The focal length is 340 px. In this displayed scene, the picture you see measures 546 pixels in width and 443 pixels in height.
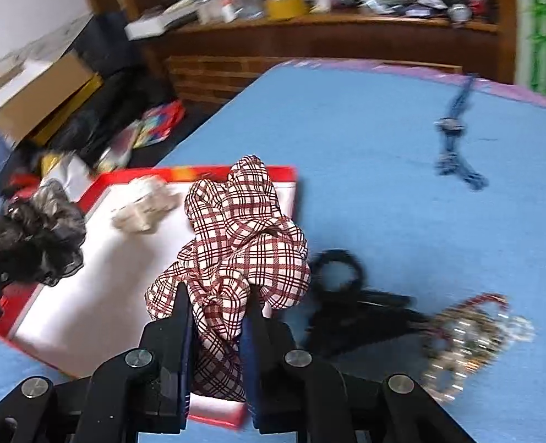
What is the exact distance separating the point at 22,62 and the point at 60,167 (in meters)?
0.803

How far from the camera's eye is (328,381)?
2.83 inches

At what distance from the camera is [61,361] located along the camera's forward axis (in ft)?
0.809

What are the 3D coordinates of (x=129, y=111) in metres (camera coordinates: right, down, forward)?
(-0.493, -0.385, 1.060)

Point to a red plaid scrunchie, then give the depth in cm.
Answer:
(244, 244), 12.5 cm

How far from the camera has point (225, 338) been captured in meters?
0.106

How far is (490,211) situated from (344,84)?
1.188 feet

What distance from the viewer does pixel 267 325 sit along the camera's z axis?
9.5 centimetres

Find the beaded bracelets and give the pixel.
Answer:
(475,337)

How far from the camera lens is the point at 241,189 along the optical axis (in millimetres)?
138

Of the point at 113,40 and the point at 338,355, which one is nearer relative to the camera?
the point at 338,355

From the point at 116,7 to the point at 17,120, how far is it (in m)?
0.742

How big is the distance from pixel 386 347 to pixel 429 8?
715 mm

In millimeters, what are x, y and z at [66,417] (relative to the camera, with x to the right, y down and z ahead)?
(-43, 45, 56)

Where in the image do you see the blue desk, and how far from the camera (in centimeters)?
(464,266), 27.5 centimeters

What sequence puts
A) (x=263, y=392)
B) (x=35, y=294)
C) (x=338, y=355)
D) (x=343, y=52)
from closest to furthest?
1. (x=263, y=392)
2. (x=338, y=355)
3. (x=35, y=294)
4. (x=343, y=52)

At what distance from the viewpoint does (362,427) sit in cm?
6.8

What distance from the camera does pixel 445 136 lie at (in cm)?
41.7

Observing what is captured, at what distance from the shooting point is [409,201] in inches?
13.54

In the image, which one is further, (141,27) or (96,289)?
(141,27)
